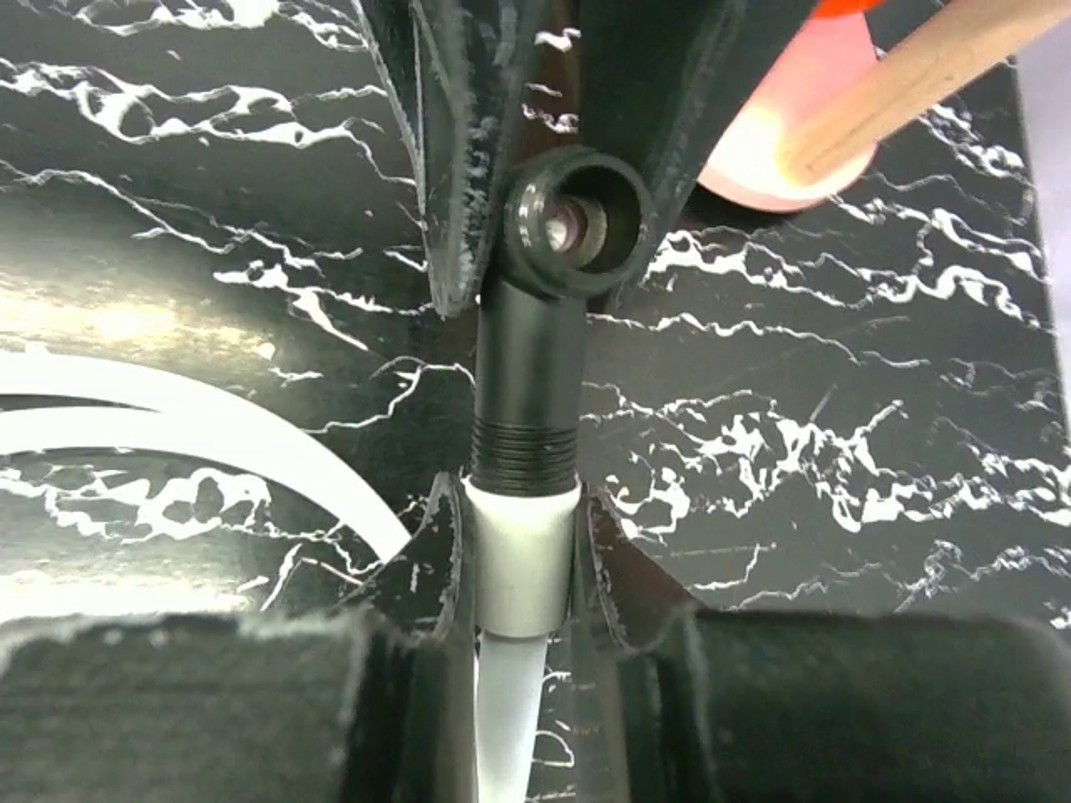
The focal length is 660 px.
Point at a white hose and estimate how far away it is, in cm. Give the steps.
Pixel: (228, 442)
Opposite edges: (29, 410), (390, 511)
Span in pixels = sqrt((390 - 29)**2 + (511 - 410)**2) = 375 px
Physical span ~ 12.8 cm
Distance from the camera = focal length * physical span / span in pixels = 660 * 12.8 / 375 = 22.5 cm
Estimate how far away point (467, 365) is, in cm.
29.3
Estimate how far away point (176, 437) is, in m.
0.236
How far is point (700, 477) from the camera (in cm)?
32.6
